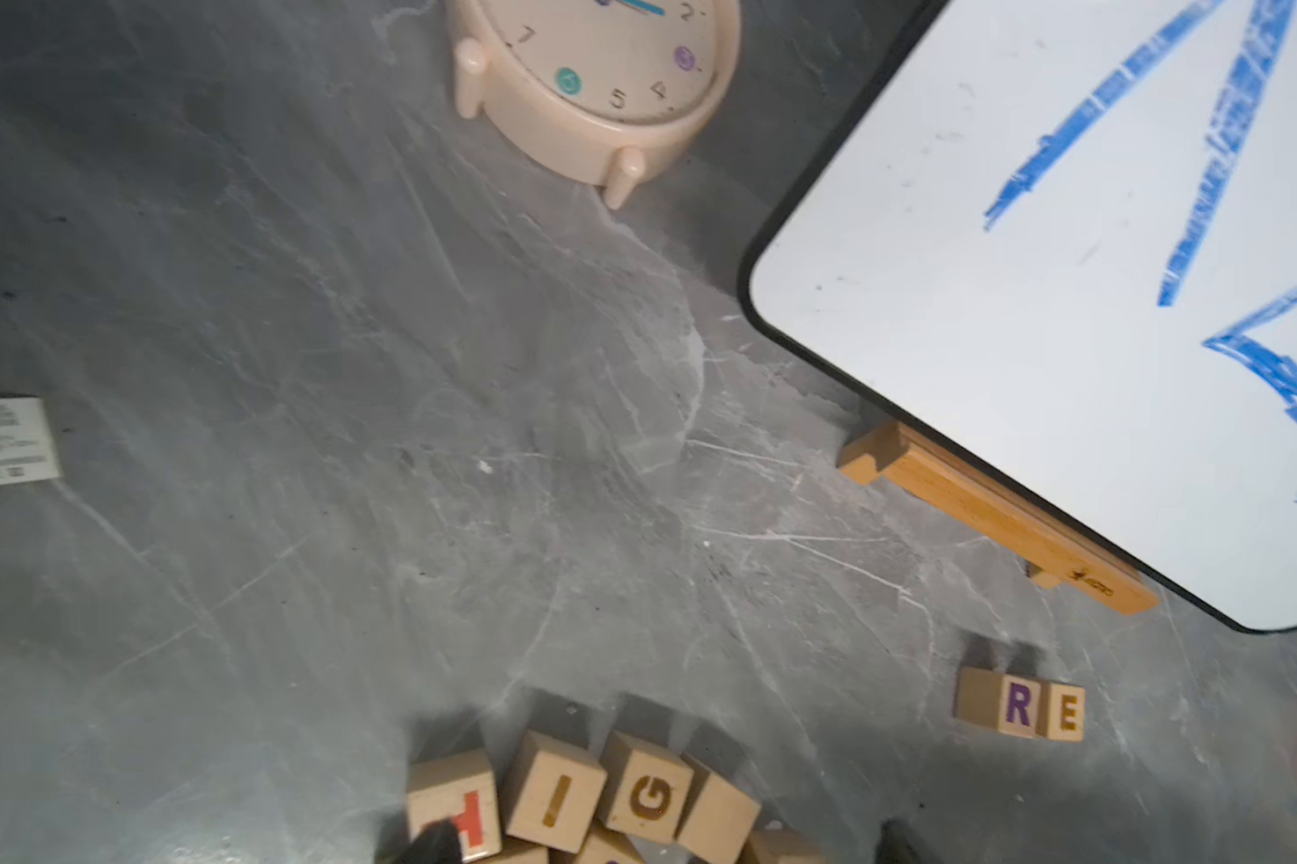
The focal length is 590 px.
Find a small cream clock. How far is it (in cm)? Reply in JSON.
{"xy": [593, 69], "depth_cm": 24.2}
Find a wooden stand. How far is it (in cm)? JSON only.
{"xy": [892, 455], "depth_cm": 26.8}
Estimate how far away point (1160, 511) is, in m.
0.298
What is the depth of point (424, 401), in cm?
23.9
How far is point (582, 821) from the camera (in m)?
0.226
